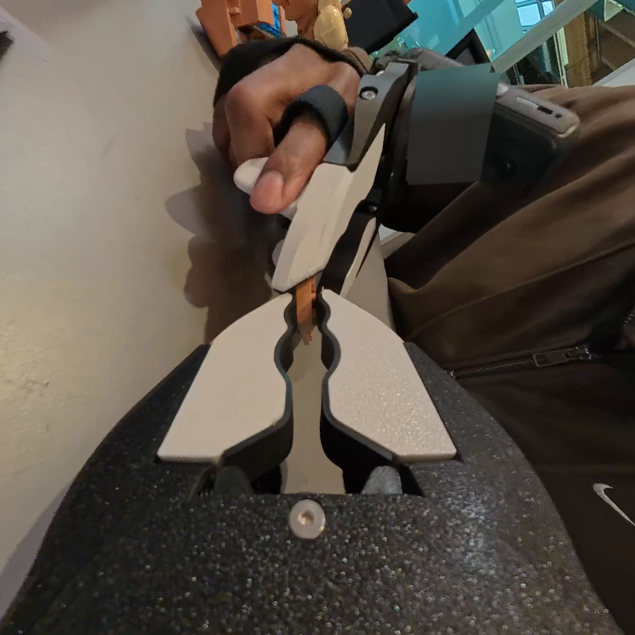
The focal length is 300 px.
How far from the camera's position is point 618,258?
0.234 m

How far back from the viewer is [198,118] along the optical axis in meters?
0.211

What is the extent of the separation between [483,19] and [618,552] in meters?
5.315

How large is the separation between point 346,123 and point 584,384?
0.812ft

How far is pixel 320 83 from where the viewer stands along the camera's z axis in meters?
0.159

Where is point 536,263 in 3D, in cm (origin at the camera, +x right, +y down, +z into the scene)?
(19.8, -4.8, 27.6)

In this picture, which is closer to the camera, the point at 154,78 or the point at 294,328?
the point at 294,328

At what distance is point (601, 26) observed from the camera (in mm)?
3416

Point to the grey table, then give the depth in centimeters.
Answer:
(51, 230), 11.4 centimeters

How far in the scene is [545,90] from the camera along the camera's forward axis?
0.316 meters

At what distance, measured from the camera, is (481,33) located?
117.65 inches

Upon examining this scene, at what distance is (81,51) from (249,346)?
0.639 feet

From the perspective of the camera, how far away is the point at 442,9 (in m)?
3.667

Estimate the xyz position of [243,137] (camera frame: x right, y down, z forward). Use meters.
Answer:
(-0.038, -0.092, 0.150)

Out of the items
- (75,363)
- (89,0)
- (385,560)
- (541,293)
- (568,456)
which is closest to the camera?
(385,560)

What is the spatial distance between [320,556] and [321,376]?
0.538ft

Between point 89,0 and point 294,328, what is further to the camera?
point 89,0

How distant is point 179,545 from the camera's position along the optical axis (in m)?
0.046
